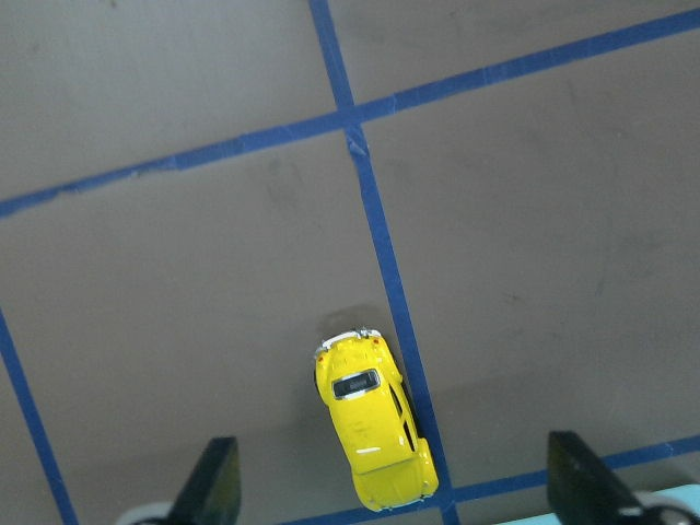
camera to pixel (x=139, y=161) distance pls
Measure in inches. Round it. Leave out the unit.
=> 12
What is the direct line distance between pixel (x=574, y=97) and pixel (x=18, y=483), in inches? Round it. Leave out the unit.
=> 16
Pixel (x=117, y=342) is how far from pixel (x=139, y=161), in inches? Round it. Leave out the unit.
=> 4
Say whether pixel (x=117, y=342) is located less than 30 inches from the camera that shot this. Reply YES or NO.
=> YES
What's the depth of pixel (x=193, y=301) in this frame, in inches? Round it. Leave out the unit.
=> 12
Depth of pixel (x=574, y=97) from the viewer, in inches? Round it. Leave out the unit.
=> 11
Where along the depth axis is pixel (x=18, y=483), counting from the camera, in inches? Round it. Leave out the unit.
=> 13
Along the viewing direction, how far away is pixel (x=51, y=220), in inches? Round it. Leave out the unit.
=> 12
